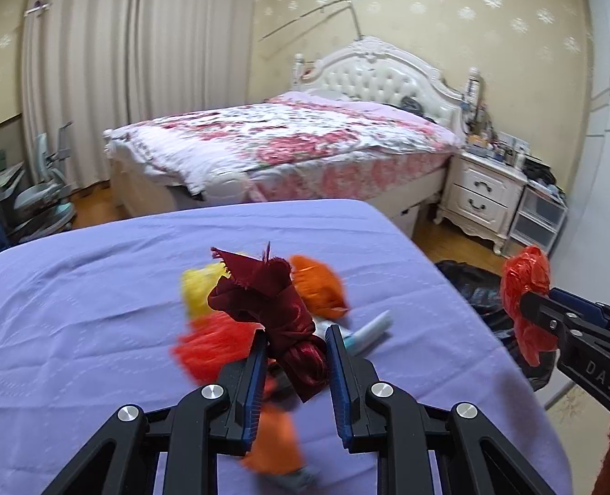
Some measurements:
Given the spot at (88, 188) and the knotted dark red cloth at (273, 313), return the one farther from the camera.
The spot at (88, 188)
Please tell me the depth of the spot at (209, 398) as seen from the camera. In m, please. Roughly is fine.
0.07 m
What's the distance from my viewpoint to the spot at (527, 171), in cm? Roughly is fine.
136 cm
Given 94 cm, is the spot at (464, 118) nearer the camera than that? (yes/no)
No
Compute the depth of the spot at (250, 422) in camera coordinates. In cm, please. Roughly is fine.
7 cm
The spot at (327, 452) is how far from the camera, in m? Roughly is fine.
0.15 m
